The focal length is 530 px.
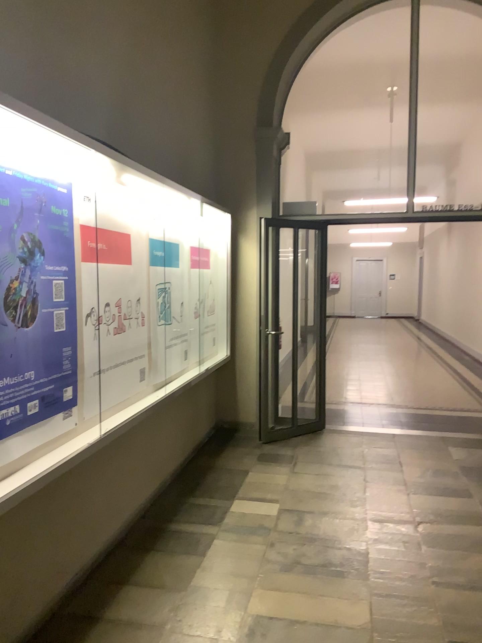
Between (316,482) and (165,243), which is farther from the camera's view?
(316,482)

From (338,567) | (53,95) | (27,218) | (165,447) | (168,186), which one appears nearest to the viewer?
(27,218)

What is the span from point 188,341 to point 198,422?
84 cm

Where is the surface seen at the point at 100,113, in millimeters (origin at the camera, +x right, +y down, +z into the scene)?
(-746, -1076, 2848)

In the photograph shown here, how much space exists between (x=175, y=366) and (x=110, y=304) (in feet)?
3.88

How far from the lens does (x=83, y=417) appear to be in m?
2.63

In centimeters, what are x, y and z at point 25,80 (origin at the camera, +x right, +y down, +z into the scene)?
(-88, -96, 218)

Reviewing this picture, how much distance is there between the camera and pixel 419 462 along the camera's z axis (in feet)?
14.3

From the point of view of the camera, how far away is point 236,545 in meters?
3.08

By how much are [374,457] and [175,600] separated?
7.90 feet

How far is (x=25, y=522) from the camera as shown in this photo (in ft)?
7.39

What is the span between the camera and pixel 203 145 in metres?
4.55

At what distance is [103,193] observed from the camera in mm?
2787

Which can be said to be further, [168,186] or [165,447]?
[165,447]

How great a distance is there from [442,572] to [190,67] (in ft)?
12.8

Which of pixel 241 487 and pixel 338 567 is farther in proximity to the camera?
pixel 241 487

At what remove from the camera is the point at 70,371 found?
8.19 feet

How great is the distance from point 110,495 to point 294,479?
1.53 m

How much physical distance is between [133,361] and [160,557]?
113 centimetres

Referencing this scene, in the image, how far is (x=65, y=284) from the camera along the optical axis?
246 centimetres

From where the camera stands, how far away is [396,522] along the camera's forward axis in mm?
3346

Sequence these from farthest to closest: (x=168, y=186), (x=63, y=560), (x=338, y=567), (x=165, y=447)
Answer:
1. (x=165, y=447)
2. (x=168, y=186)
3. (x=338, y=567)
4. (x=63, y=560)

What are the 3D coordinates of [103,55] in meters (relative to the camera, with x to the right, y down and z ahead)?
(-0.74, -1.39, 2.87)
